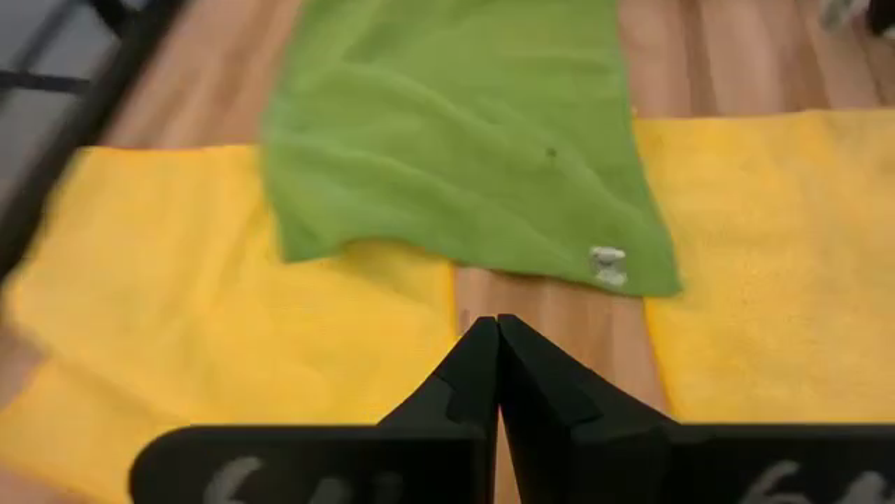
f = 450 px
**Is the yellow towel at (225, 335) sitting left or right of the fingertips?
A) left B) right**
A

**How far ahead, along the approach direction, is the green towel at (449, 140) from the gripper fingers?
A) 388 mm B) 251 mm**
B

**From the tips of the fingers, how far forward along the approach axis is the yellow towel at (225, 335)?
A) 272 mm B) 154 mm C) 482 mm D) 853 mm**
B

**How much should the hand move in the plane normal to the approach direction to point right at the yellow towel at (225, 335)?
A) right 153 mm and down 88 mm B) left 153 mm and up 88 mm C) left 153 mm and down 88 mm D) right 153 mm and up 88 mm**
C

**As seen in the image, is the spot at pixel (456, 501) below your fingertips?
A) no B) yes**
B

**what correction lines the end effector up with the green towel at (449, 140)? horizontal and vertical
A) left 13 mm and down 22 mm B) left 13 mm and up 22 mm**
B

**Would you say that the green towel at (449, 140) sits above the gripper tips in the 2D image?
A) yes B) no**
A

